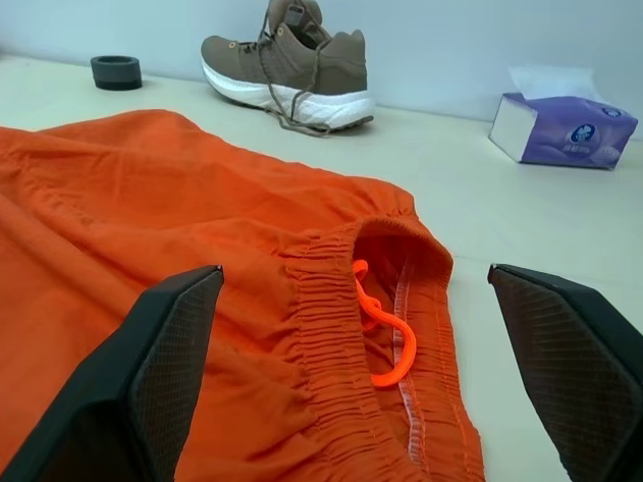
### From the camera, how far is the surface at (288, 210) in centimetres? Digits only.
24.4

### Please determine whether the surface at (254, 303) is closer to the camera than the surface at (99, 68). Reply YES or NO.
YES

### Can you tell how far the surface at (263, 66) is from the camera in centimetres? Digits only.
46.2

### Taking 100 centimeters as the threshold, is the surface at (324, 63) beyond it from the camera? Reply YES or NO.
NO

